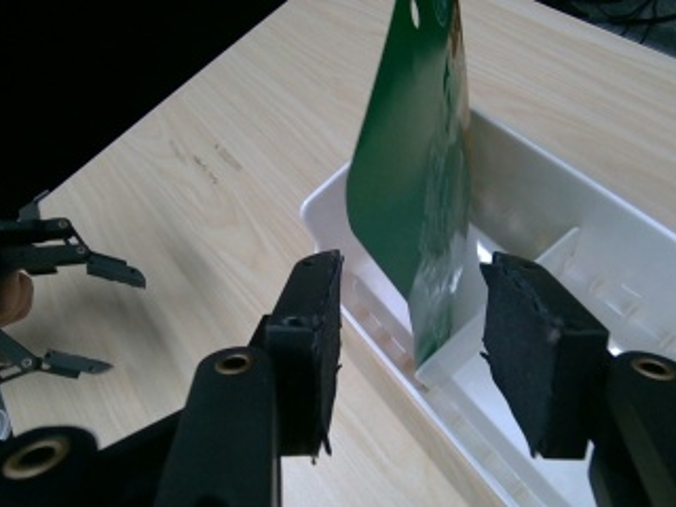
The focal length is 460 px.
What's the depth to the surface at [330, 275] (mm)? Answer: 91 millimetres.
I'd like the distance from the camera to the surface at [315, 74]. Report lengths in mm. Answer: 470 millimetres.
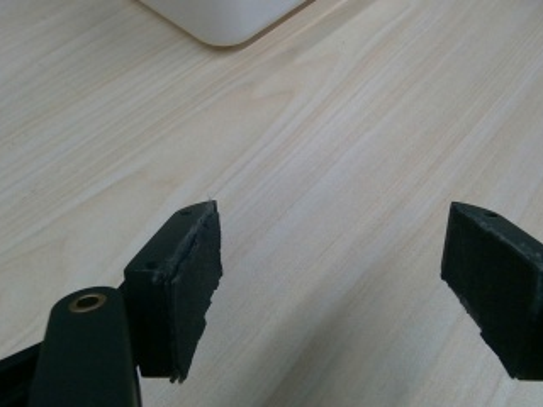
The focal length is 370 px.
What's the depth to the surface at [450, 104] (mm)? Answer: 194 millimetres.
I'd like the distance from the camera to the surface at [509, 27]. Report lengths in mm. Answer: 222 millimetres.
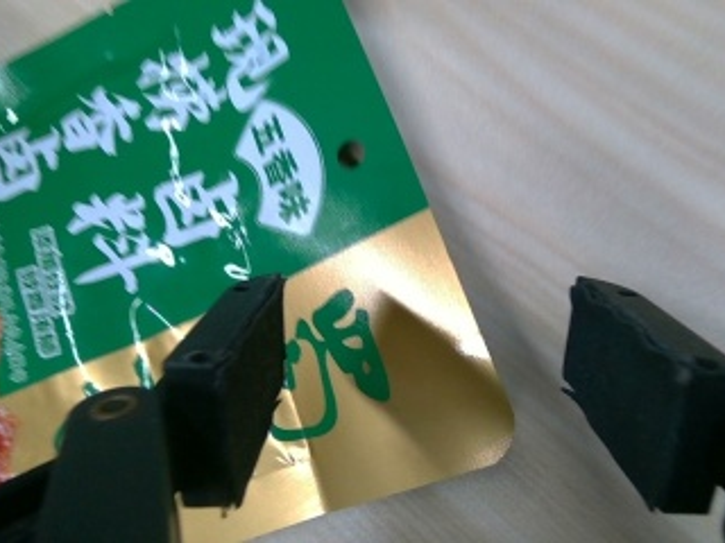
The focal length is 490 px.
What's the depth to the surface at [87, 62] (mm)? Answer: 154 millimetres.
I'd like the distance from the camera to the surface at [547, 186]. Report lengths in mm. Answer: 127 millimetres.
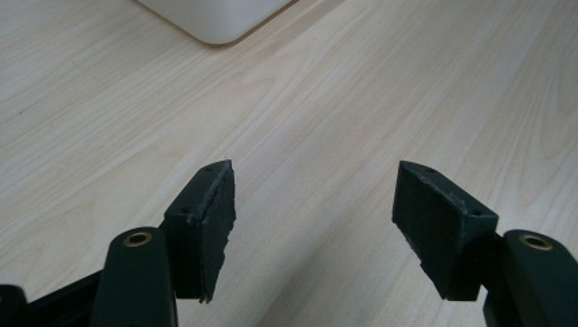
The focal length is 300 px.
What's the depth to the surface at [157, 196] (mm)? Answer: 163 millimetres.
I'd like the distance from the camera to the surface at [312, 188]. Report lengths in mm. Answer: 166 millimetres.
